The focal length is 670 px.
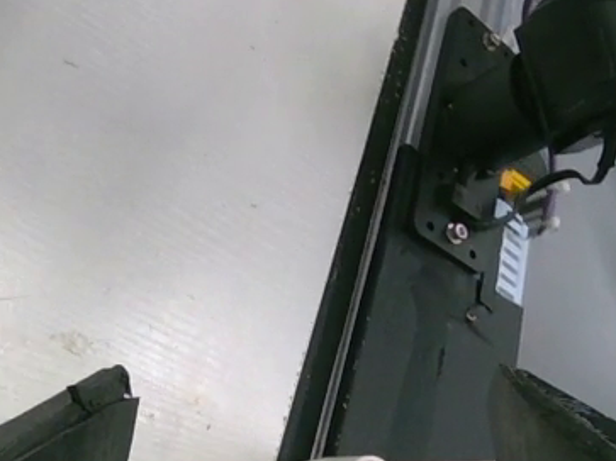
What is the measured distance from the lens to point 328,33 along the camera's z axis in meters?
0.432

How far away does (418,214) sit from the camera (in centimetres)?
42.2

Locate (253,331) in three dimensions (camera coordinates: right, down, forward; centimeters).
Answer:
(-2.8, 5.2, 34.1)

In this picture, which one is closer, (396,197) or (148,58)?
(148,58)

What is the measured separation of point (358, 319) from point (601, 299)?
26.2 cm

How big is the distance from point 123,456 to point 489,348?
0.341 m

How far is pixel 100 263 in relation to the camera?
0.997 feet

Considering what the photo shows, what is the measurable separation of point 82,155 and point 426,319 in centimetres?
22.2

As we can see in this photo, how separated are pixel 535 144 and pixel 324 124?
5.27 inches

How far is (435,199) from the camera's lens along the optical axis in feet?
1.429

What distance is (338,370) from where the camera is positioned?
36.8 cm

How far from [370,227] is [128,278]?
0.531 ft

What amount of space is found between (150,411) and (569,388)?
32.9 centimetres

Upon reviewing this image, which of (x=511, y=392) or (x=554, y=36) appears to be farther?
(x=554, y=36)

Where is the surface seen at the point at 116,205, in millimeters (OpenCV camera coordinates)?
(-90, -11, 317)

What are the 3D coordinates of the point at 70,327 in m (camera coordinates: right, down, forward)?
(-0.103, 0.042, 0.288)

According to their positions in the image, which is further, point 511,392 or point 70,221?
point 70,221

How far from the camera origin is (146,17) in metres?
0.356

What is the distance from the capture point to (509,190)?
48.8 centimetres

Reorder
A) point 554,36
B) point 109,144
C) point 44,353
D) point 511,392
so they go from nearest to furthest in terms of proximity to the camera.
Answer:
point 511,392 → point 44,353 → point 109,144 → point 554,36

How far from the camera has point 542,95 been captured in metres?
0.386

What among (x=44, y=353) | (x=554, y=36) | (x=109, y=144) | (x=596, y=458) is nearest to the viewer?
(x=596, y=458)

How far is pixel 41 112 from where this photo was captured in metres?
0.308
